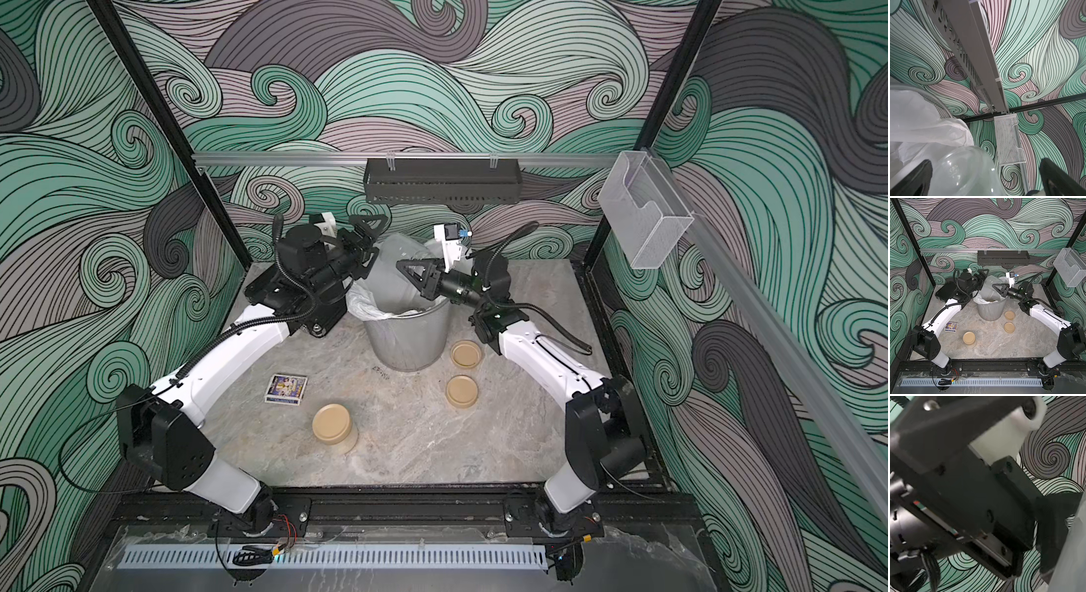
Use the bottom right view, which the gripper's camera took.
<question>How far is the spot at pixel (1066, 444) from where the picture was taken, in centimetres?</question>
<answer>73.0</answer>
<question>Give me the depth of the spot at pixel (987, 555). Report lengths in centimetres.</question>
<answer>17.8</answer>
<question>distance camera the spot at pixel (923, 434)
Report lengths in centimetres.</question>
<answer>11.9</answer>
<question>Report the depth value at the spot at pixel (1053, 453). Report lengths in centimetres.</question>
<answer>73.0</answer>
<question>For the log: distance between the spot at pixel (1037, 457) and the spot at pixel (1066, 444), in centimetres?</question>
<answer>9.8</answer>
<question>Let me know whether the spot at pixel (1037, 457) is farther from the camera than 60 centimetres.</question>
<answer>Yes</answer>
